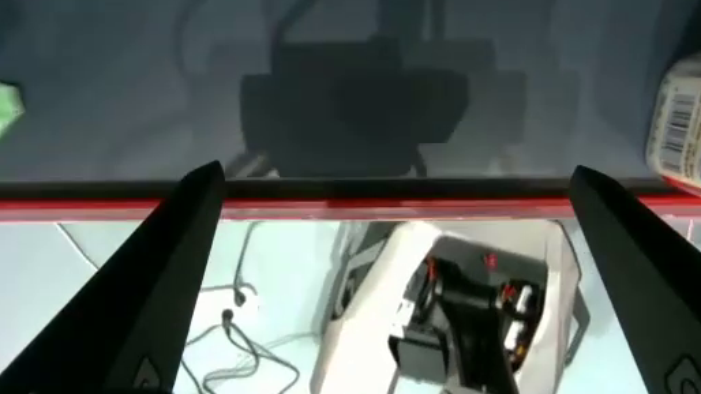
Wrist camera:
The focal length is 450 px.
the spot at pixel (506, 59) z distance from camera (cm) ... 18
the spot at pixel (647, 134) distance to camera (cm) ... 18
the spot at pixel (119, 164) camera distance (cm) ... 19
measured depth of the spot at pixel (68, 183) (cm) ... 20
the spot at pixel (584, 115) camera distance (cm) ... 18
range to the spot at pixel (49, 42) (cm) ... 18
